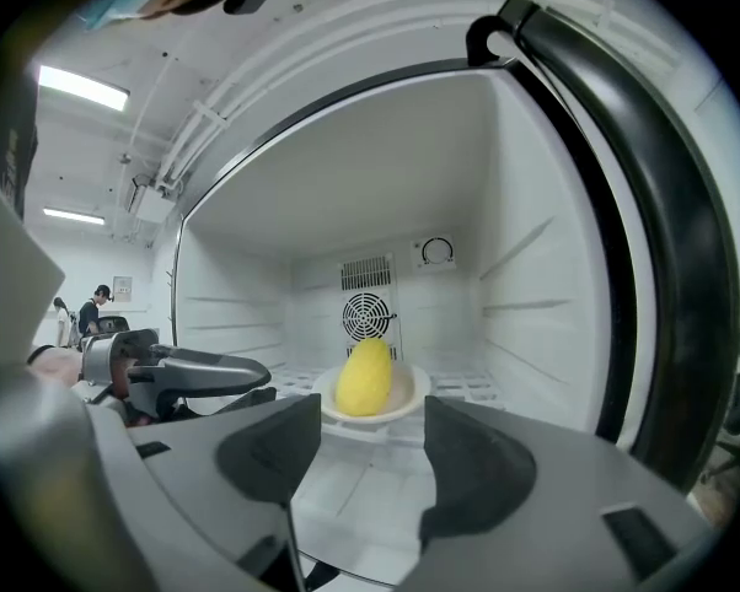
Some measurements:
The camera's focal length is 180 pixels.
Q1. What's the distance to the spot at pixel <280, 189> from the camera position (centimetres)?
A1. I'd say 16.9 centimetres.

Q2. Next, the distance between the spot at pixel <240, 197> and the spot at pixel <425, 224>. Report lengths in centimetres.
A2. 23.7 centimetres

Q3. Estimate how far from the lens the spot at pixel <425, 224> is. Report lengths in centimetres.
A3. Looks like 25.2 centimetres.

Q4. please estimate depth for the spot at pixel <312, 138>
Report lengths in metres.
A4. Around 0.117 metres.

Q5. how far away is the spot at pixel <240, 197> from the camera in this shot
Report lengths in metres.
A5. About 0.166 metres from the camera.

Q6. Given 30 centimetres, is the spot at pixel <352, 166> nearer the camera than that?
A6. yes

